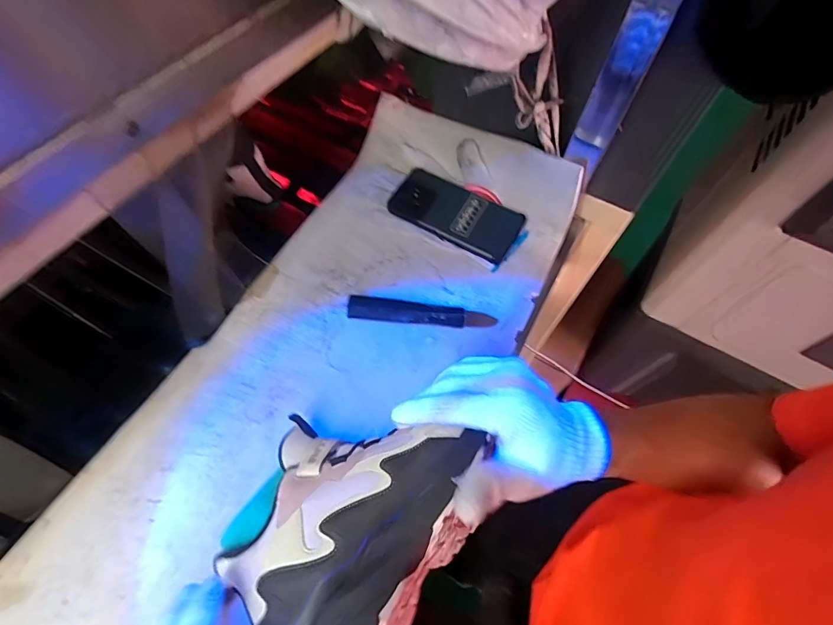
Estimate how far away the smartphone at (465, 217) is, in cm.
55.6
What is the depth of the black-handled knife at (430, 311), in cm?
49.8
